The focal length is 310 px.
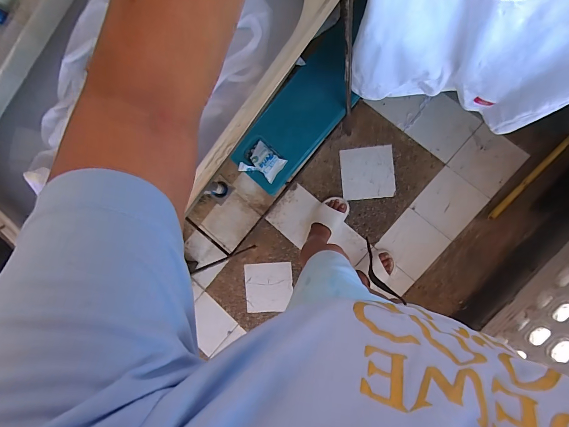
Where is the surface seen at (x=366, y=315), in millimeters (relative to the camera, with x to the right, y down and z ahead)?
(59, 74, 222)

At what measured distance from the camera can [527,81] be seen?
1.727 ft

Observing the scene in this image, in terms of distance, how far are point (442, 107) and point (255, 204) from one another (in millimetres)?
783

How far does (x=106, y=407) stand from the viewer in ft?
0.346

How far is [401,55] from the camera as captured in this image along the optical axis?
1.721ft

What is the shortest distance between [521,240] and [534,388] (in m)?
1.169

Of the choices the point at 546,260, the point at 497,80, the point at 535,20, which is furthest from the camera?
the point at 546,260

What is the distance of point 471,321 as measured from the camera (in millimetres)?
1061

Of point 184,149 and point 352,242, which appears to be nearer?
point 184,149

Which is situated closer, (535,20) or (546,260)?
(535,20)

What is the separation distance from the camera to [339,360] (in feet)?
0.569

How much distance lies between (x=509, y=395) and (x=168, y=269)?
19.8 cm

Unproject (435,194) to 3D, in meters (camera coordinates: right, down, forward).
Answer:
(0.559, -0.071, 1.121)

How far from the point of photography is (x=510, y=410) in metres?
0.161

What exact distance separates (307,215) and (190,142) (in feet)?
3.314

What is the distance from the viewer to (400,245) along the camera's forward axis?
1.152 m

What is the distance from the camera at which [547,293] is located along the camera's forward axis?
90.7 cm

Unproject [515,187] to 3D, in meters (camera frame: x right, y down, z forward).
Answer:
(0.816, -0.093, 1.068)

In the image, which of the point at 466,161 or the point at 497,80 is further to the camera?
the point at 466,161

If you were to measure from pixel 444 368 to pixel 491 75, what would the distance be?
58.3 centimetres

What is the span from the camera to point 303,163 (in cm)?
94.4

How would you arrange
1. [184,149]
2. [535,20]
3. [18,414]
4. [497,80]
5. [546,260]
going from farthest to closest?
[546,260]
[497,80]
[535,20]
[184,149]
[18,414]

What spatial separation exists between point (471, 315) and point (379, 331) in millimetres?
1101
